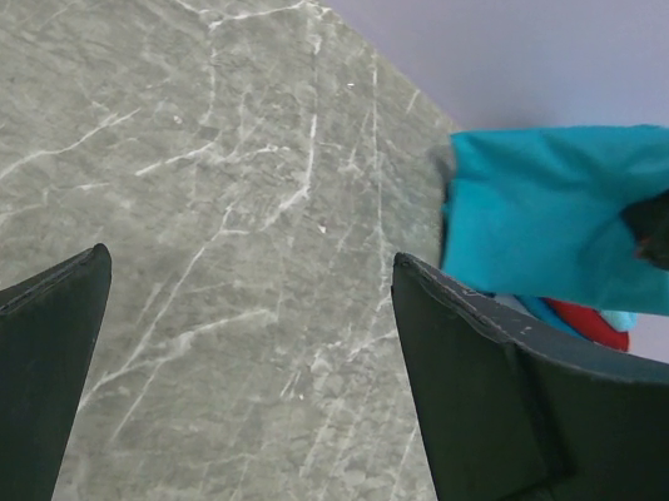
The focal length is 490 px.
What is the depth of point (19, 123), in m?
0.331
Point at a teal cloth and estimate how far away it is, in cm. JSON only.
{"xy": [539, 197], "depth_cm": 55.1}
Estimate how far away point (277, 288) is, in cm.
43.0
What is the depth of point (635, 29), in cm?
54.6
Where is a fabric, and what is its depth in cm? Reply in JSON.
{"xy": [584, 318], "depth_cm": 64.6}
